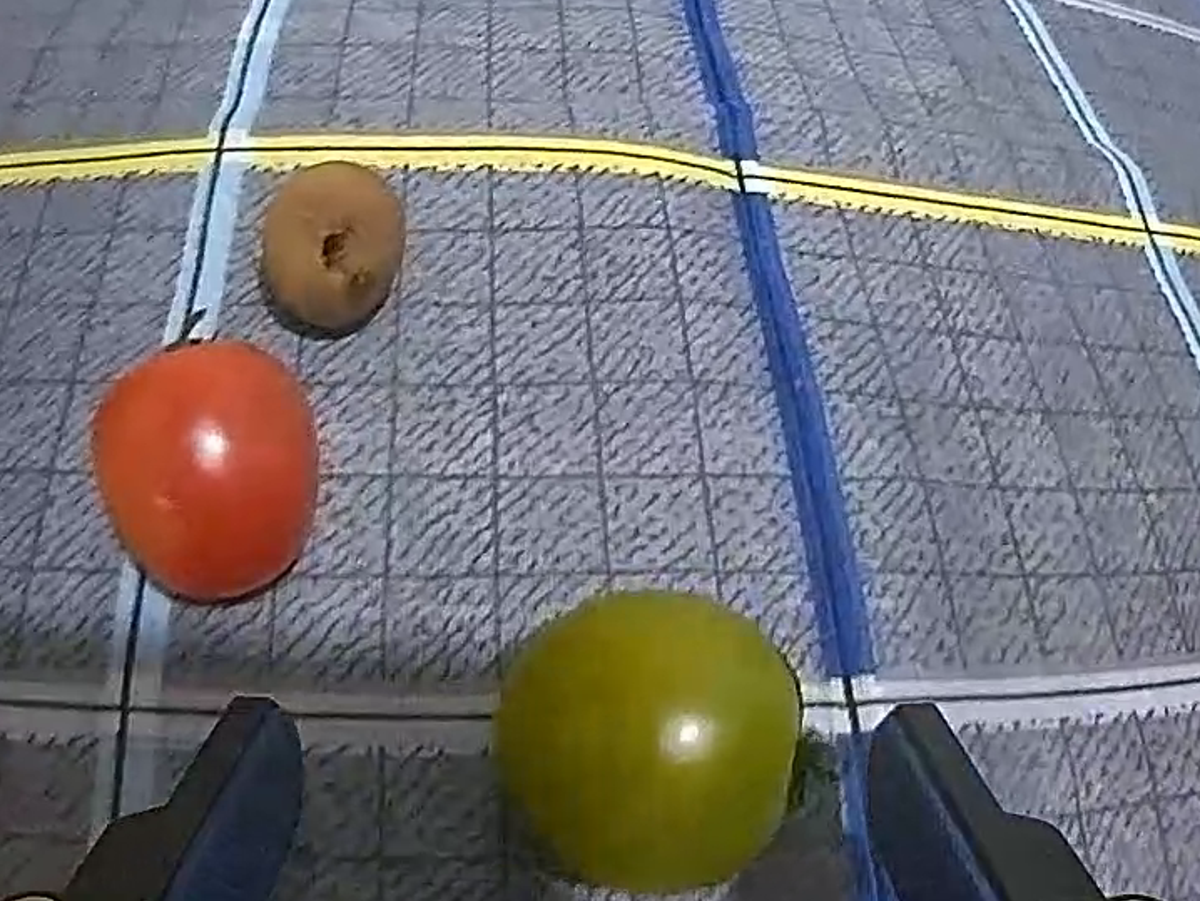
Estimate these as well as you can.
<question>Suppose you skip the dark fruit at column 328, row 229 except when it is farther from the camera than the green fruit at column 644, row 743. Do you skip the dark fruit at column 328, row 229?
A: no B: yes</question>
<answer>A: no</answer>
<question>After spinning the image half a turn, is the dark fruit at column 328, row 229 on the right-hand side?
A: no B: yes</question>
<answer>B: yes</answer>
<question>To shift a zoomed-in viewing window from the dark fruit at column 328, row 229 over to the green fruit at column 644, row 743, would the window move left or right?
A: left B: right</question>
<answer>B: right</answer>
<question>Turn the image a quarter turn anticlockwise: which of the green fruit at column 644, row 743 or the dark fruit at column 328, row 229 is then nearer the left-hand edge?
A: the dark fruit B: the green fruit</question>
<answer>A: the dark fruit</answer>
